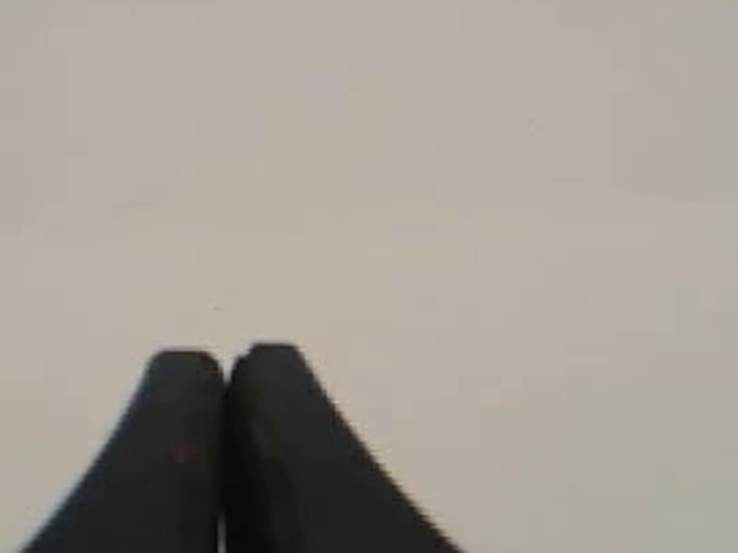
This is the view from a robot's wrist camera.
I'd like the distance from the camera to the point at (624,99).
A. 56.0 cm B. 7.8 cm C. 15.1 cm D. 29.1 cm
A
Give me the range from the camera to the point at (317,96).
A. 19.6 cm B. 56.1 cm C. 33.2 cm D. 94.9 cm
B
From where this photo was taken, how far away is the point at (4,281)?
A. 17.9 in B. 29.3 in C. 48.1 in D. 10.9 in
A
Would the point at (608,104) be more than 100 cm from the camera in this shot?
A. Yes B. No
B
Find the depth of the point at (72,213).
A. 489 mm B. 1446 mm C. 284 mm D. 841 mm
A
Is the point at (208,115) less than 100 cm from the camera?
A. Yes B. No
A
